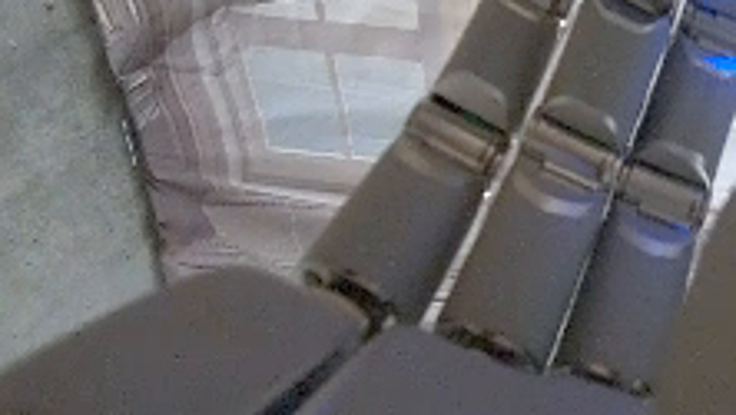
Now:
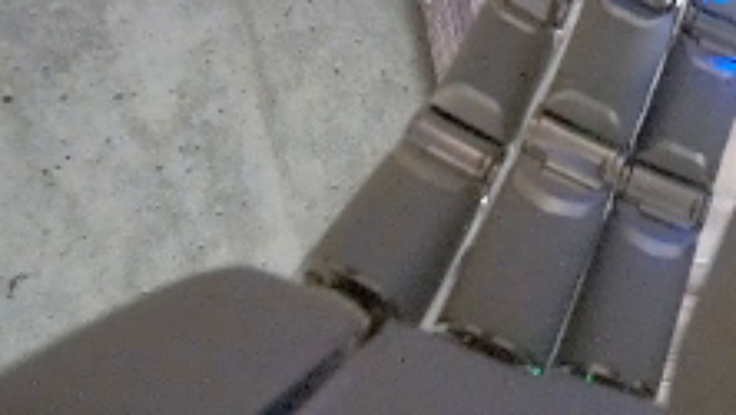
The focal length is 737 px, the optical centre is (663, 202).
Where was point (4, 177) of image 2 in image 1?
out of view
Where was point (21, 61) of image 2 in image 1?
out of view
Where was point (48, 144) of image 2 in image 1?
out of view
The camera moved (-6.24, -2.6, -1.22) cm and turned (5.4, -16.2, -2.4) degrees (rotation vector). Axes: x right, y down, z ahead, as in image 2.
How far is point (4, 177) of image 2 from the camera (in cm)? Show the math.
In image 1: out of view, so can't triangulate
Depth ≈ 45.7 cm
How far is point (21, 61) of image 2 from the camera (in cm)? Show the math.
In image 1: out of view, so can't triangulate
Depth ≈ 45.9 cm
